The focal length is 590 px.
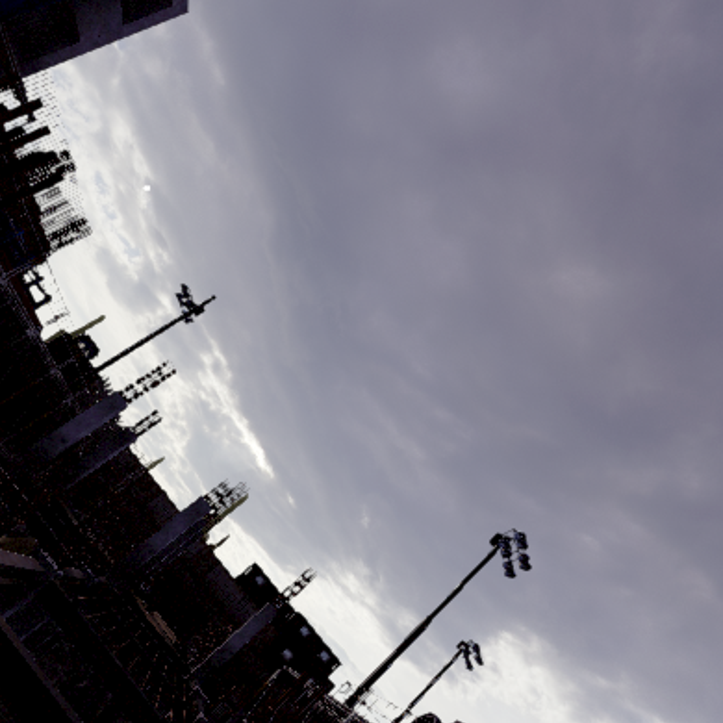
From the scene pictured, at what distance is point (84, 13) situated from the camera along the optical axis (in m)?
21.4

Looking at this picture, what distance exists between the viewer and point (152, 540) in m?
19.9

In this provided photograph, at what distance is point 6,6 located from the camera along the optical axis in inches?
682

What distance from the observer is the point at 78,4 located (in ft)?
69.0

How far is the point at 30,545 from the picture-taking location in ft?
67.3

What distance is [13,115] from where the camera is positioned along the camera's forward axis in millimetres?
2340

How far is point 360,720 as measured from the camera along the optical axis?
1537 cm
